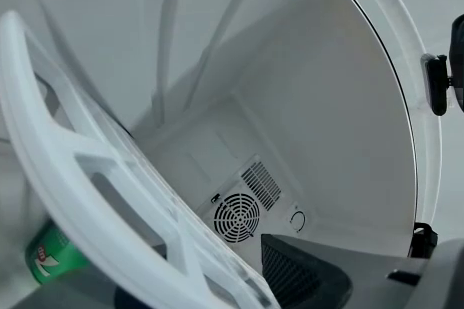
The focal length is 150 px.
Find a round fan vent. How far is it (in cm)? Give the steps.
Location: (238, 213)
Opposite edges: (226, 239), (248, 195)
Span in pixels = sqrt((248 - 226)^2 + (239 - 195)^2) = 49 px
Actual span: about 7.7 cm
Distance from the camera = focal length * actual span / span in pixels = 150 * 7.7 / 49 = 23.6 cm
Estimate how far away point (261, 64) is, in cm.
17.0
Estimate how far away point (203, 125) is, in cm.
22.3
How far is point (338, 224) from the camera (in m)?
0.252
